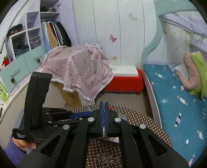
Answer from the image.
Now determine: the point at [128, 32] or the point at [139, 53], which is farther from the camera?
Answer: point at [139, 53]
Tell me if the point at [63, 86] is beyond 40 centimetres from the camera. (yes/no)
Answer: Yes
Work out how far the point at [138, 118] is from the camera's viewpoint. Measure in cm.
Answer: 26.9
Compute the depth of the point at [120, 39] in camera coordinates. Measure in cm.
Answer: 111.9
